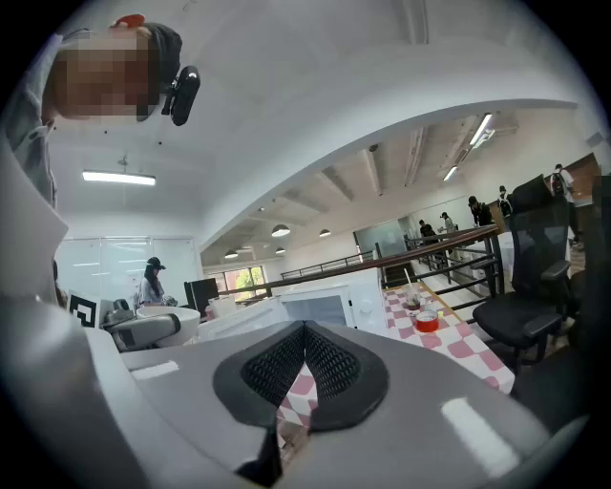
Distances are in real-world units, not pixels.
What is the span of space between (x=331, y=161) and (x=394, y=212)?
428.0 centimetres

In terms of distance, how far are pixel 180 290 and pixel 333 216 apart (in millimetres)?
5427

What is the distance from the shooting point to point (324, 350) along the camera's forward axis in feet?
0.270

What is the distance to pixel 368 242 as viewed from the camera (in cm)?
516.6

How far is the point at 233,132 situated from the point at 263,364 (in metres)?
2.995

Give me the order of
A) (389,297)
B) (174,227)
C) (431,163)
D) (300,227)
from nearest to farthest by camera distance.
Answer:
1. (389,297)
2. (174,227)
3. (431,163)
4. (300,227)

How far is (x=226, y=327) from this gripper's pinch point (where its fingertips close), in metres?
0.476

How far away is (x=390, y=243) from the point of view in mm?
4770

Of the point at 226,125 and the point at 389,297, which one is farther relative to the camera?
the point at 226,125

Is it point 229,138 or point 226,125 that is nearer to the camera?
point 226,125

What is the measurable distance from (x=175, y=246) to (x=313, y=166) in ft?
10.525

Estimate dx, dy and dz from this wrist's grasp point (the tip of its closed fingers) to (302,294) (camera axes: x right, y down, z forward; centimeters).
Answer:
(-1.0, 15.2, 46.5)

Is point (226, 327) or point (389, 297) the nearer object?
point (226, 327)

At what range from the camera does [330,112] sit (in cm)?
132.1

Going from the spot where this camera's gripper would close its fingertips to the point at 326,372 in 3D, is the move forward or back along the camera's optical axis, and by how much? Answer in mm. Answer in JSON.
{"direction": "back", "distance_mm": 32}

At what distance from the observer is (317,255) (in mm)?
5727

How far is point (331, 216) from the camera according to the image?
5.745 metres

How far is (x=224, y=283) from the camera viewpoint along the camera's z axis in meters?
4.387

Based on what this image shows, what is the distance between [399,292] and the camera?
871 millimetres

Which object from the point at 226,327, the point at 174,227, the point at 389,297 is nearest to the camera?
the point at 226,327

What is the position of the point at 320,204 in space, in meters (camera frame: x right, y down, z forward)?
(0.538, -1.519, 5.397)

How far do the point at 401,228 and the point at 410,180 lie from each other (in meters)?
1.719

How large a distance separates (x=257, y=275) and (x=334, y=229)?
3.423 m

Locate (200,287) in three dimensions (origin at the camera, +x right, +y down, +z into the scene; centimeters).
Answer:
(-135.4, 54.7, 157.8)

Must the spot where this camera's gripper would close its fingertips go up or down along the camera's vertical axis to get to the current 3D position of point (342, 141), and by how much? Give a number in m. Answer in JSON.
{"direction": "up", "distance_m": 1.106}

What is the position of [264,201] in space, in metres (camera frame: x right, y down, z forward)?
(-0.599, -0.616, 2.002)

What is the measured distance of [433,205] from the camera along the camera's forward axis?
12.853 ft
